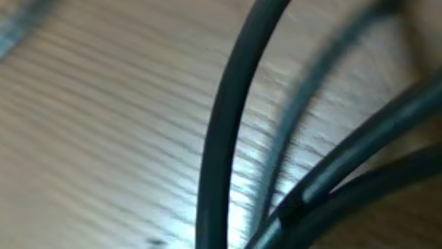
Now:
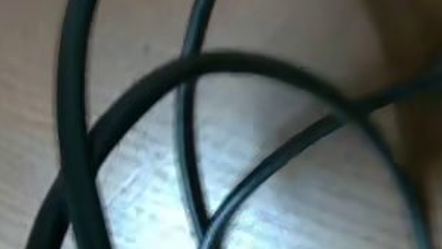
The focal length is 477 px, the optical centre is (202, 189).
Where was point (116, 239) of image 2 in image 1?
out of view
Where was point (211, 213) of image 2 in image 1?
out of view
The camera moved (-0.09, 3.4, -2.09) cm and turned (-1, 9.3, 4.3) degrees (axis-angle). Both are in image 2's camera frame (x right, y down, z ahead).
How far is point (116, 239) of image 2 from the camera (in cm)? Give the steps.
Same point in image 1: out of view, so can't triangulate
Estimated depth: about 16.2 cm
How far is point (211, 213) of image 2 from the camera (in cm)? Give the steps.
Same point in image 1: out of view, so can't triangulate
Estimated depth: about 14.8 cm
